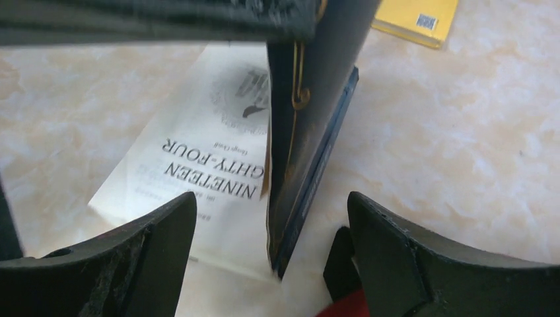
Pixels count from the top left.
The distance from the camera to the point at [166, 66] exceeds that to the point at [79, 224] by 67mm.
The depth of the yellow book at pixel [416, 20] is 308mm.
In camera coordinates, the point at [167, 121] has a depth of 268mm.
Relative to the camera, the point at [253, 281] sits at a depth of 214mm.
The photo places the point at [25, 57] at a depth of 303mm.
